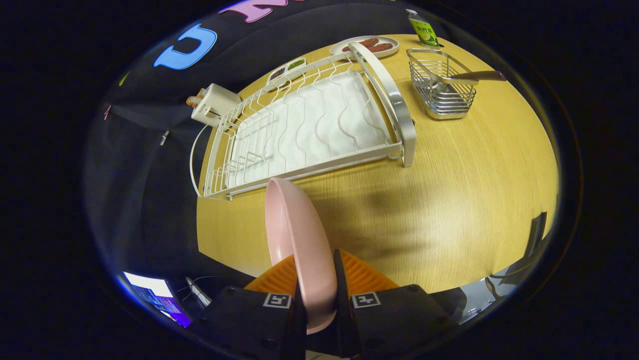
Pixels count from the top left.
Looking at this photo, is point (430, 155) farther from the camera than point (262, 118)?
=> no
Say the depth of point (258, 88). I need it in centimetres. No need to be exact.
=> Somewhere near 46 centimetres.
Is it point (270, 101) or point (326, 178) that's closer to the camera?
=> Should be point (326, 178).
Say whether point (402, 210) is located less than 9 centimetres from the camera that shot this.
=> no
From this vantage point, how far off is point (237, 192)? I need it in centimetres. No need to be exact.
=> It's about 34 centimetres away.
